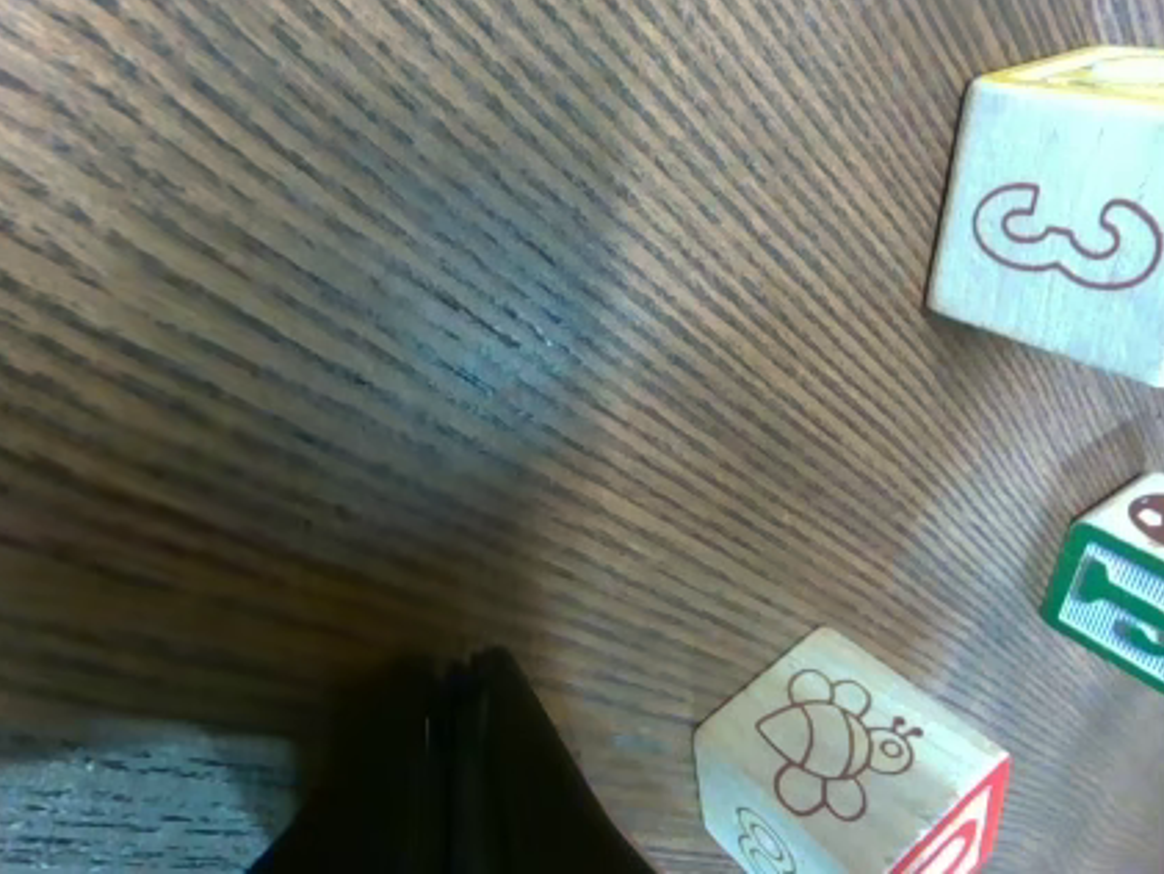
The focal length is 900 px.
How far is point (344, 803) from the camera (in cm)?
6.2
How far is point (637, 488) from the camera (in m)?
0.104
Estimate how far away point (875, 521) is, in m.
0.139
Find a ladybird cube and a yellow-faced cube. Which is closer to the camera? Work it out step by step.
Ladybird cube: at (852, 778), depth ≈ 12.1 cm
Yellow-faced cube: at (1143, 183), depth ≈ 9.4 cm
Depths: 9.4 < 12.1
Answer: yellow-faced cube
